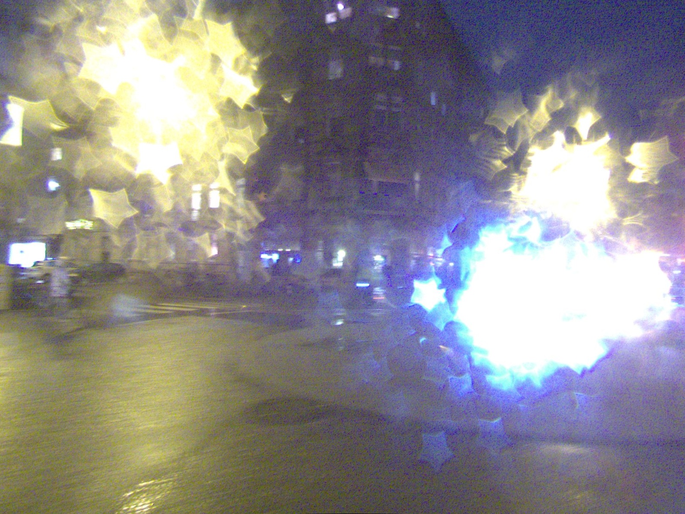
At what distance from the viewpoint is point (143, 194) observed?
35316 mm

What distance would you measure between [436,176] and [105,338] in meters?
25.8

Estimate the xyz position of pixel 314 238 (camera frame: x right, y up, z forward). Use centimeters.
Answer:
(-165, 109, 2563)

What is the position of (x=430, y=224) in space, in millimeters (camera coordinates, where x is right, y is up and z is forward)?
(6116, 2153, 29092)

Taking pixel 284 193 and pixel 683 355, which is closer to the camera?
pixel 683 355

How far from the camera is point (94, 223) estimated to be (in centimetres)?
3871

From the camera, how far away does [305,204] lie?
85.3 feet

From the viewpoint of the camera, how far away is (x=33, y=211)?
150 feet

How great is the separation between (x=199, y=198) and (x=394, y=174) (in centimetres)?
1539

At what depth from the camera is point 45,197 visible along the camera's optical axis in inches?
1719

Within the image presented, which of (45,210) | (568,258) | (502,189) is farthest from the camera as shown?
(502,189)

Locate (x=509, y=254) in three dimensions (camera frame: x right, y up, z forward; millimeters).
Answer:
(21818, 313, 54522)

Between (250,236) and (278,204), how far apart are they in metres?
3.13

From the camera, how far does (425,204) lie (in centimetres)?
2813

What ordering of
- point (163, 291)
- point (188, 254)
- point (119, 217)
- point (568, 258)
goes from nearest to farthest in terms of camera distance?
1. point (568, 258)
2. point (163, 291)
3. point (188, 254)
4. point (119, 217)

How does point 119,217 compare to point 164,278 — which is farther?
point 119,217

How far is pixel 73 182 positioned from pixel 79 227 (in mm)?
5529

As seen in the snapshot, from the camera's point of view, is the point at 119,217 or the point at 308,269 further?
the point at 119,217

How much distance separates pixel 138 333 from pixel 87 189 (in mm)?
36060

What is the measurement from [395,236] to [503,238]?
30.0 metres

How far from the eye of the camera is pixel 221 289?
20.5 meters

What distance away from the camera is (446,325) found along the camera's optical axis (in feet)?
31.9

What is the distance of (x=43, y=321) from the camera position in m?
10.5
